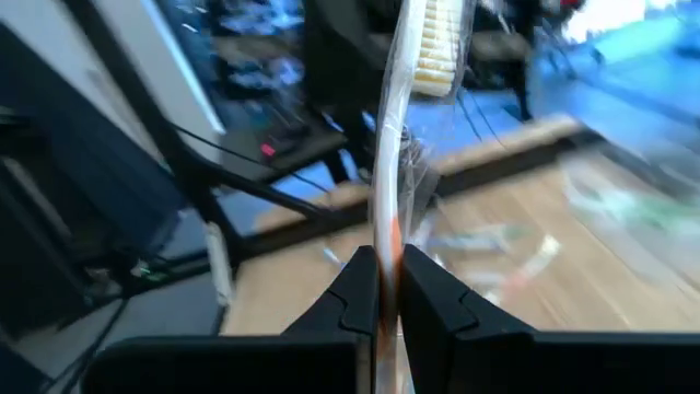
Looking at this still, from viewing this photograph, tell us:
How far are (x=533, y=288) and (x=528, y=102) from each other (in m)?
2.606

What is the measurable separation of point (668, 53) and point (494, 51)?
3.803 metres

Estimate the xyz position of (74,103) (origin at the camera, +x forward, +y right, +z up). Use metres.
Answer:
(2.552, -2.065, 0.680)

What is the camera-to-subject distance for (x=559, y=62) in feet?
10.862

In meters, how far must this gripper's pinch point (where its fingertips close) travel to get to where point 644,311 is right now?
0.435

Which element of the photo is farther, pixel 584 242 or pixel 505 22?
pixel 584 242

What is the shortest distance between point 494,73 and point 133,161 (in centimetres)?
333.7

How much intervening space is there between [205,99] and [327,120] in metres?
2.896

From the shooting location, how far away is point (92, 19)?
48.5 cm

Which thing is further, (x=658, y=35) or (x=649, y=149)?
(x=658, y=35)

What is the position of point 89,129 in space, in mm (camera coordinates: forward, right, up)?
(2584, -1984, 494)

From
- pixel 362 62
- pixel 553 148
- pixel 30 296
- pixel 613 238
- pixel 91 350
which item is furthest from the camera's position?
pixel 30 296

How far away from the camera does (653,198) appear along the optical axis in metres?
0.487

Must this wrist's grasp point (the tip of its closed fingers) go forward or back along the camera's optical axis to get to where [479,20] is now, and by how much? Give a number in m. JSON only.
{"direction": "forward", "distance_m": 0.092}

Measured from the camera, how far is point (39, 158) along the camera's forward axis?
2219 mm

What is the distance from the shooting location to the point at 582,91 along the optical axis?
2.787 metres

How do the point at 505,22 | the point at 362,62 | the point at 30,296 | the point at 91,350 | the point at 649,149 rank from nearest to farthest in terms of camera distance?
the point at 362,62 → the point at 505,22 → the point at 649,149 → the point at 91,350 → the point at 30,296

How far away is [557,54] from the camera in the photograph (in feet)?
11.236

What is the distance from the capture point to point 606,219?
1.645 feet

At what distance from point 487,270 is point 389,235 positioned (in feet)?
1.509

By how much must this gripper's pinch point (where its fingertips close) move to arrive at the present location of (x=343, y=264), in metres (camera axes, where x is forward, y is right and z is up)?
(0.505, -0.033, -0.099)

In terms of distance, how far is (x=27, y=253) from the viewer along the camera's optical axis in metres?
2.173

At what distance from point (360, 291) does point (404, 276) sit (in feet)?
0.056

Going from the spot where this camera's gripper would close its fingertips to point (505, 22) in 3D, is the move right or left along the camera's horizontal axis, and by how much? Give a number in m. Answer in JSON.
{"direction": "right", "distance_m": 0.075}

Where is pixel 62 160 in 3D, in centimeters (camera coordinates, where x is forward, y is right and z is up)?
(226.7, -191.3, 23.4)

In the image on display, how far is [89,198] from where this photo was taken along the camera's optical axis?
235.4 cm
